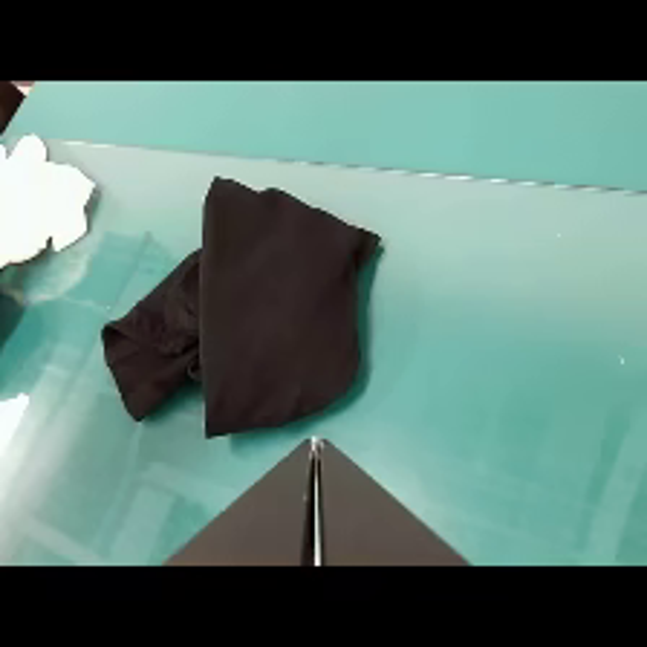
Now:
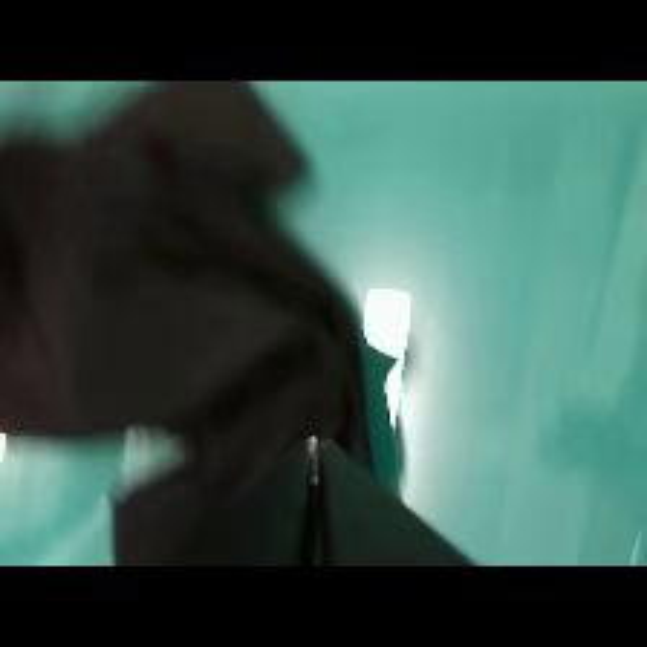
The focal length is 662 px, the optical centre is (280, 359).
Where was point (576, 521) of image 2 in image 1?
out of view
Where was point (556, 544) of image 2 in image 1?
out of view
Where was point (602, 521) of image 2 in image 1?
out of view
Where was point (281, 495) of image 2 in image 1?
on the gripper
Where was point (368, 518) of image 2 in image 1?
on the gripper
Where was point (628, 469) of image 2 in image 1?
out of view
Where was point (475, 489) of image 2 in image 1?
out of view
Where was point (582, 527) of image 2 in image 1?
out of view
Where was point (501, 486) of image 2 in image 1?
out of view
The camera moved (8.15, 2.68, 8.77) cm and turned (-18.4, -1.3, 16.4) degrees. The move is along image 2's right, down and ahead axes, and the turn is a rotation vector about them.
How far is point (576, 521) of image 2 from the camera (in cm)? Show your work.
Match in image 1: out of view, so can't triangulate
Depth by eye: about 33.7 cm
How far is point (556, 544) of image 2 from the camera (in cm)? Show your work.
Match in image 1: out of view, so can't triangulate
Depth by eye: about 34.0 cm
